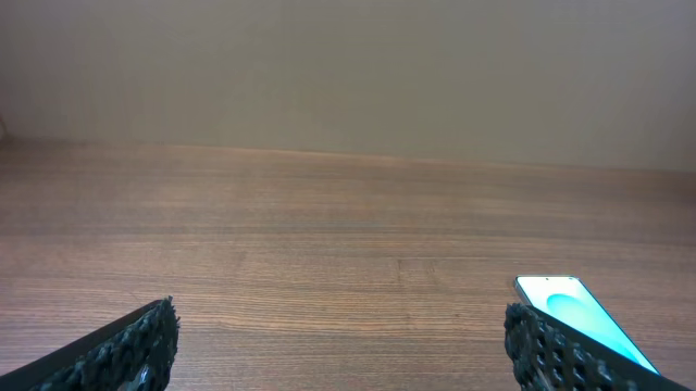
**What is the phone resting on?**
The brown wooden surface.

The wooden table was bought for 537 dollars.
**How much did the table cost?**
The table cost 537 dollars.

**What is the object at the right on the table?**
It is a phone with a light blue-green screen.

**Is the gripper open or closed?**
The gripper is open.

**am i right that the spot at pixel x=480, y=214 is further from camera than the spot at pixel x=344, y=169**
no

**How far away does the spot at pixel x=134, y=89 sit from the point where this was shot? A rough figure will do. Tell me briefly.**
Around 566 mm.

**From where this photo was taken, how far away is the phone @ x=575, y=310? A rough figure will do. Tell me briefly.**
It's about 330 mm away.

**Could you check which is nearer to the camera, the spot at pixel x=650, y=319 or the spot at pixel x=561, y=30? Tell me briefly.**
The closer one is the spot at pixel x=650, y=319.

